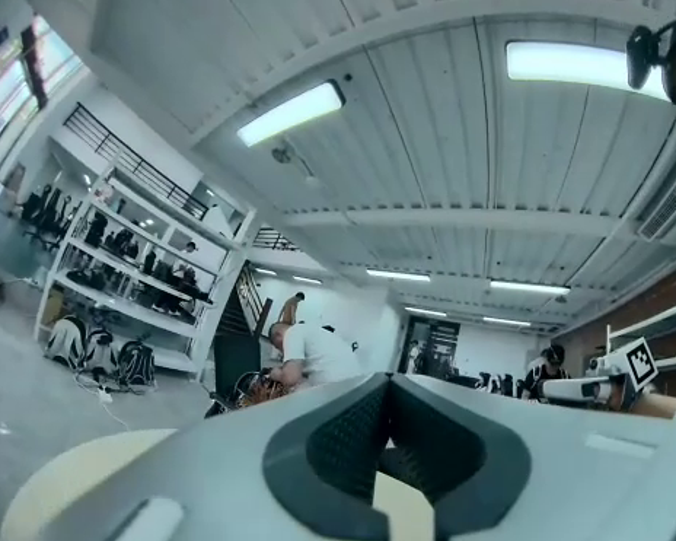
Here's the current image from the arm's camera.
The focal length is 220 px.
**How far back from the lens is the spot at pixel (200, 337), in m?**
about 3.021 m

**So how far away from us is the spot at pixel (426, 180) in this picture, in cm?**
about 206.1 cm

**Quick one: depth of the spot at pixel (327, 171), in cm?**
about 257.2 cm

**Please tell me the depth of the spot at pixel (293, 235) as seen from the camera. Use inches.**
about 172.4 in

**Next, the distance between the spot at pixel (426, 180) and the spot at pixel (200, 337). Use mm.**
about 3622 mm

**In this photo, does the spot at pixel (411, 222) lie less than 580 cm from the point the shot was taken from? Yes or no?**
yes

